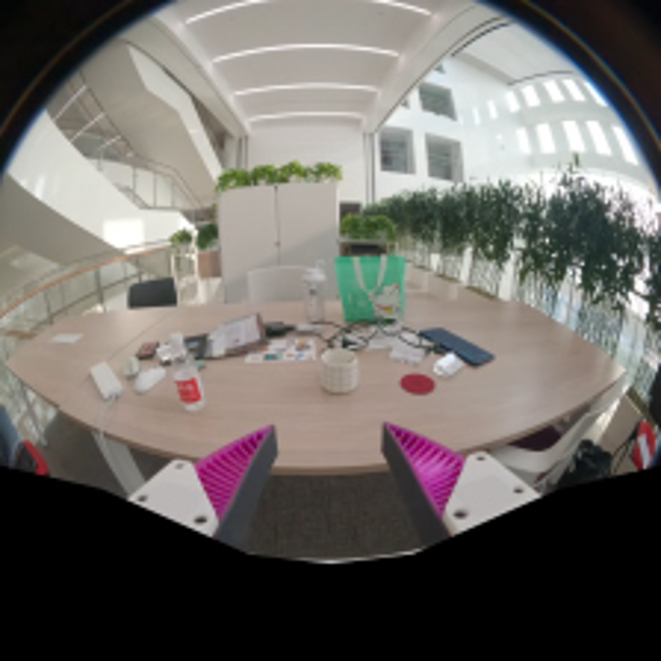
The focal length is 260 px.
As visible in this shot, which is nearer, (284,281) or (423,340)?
(423,340)

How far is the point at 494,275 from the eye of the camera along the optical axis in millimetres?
2477

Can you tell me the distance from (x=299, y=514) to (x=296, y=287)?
120.7 centimetres

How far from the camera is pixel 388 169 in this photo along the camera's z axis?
644.9 cm

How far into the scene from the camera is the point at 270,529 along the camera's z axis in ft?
3.089

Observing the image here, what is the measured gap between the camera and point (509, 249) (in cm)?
216.0

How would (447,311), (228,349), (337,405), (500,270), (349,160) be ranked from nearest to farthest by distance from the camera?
(337,405), (228,349), (447,311), (500,270), (349,160)

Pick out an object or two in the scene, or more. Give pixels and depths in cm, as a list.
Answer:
- plastic bottle [187, 388]: 47.1 cm
- green pitcher-like container [367, 284]: 91.2 cm
- small red coaster [420, 382]: 59.9 cm
- large oval wooden table [296, 408]: 52.4 cm
- white cup [340, 370]: 55.4 cm

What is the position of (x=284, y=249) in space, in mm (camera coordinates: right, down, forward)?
(-579, -974, 3015)

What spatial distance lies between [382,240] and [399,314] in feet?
7.926

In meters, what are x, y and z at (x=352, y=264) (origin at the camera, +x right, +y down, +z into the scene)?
(0.073, -0.231, 0.896)

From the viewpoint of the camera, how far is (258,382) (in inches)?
24.28

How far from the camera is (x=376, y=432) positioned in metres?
0.452

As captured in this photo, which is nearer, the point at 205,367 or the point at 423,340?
the point at 205,367

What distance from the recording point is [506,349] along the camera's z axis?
72.7 centimetres

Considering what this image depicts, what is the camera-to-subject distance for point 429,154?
594.4 centimetres

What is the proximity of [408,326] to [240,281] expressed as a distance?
105.45 inches

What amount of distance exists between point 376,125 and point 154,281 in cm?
712.3
